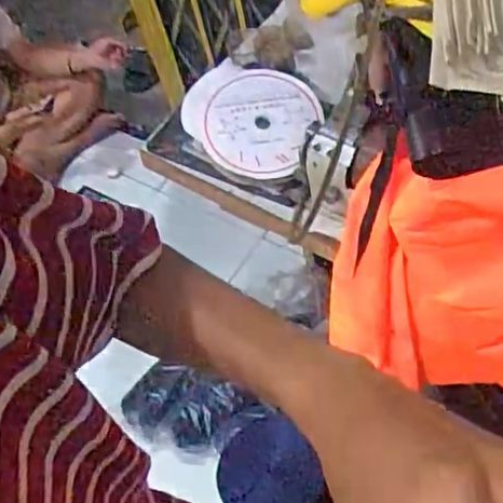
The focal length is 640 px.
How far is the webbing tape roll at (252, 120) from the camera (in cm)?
104.7
